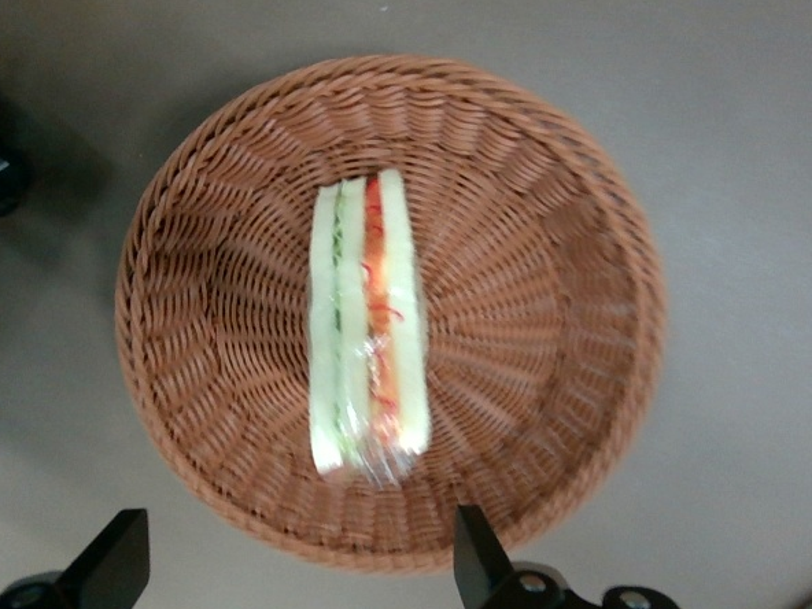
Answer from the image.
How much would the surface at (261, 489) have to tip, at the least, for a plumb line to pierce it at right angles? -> Approx. 61°.
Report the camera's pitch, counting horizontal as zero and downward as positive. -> Approx. 74°.
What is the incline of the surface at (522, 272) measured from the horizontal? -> Approx. 6°.
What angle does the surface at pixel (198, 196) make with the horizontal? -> Approx. 65°.
